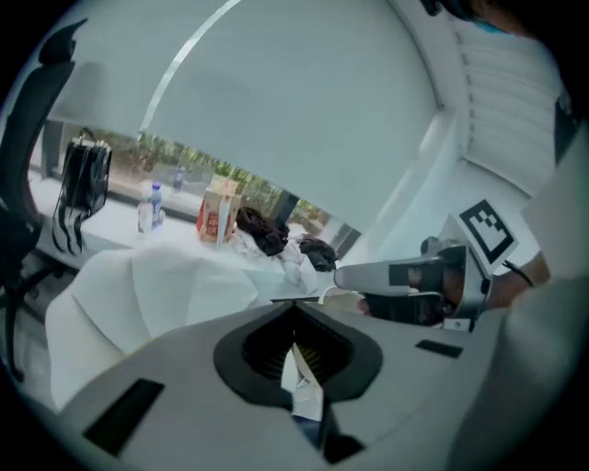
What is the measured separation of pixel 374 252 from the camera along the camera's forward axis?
1255 millimetres

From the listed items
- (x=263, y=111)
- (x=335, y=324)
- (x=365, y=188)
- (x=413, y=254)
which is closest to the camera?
(x=335, y=324)

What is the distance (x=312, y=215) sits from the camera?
137.2 centimetres

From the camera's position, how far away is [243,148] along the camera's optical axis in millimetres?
540

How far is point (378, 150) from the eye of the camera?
2.690 ft

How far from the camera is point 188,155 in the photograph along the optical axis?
657 mm

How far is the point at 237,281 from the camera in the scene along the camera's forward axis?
506 millimetres

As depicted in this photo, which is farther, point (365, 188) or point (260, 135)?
point (365, 188)

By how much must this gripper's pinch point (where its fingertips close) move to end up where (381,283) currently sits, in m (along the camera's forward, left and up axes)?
(0.002, -0.072, 0.008)

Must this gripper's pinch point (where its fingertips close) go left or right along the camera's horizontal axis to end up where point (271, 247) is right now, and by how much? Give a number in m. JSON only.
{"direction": "left", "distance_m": 0.129}

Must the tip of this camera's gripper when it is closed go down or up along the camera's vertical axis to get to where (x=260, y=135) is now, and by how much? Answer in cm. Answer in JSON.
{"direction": "up", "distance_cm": 49.8}

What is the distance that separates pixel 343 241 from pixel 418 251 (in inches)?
63.31

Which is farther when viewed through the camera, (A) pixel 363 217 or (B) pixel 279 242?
(A) pixel 363 217

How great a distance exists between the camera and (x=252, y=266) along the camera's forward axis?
713 millimetres

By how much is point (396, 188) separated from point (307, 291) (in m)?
1.28

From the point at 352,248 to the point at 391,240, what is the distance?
42.8 centimetres

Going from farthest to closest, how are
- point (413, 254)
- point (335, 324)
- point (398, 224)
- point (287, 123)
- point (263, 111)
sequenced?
point (413, 254) > point (398, 224) > point (287, 123) > point (263, 111) > point (335, 324)

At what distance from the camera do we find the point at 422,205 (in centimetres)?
120.9

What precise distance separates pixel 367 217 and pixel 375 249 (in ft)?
1.09

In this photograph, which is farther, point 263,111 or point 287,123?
point 287,123

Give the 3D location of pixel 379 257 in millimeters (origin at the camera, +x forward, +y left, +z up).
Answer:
(1357, -924, -243)

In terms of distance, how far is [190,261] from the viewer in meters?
0.42

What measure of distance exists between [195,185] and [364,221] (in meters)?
1.41

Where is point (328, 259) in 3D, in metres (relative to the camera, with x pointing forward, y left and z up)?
(1.021, -0.255, -0.191)

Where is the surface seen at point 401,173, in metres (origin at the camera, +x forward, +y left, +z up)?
(1.076, -1.033, 0.591)

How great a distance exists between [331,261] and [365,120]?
1.01m

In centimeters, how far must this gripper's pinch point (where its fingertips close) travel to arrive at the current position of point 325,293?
71.5
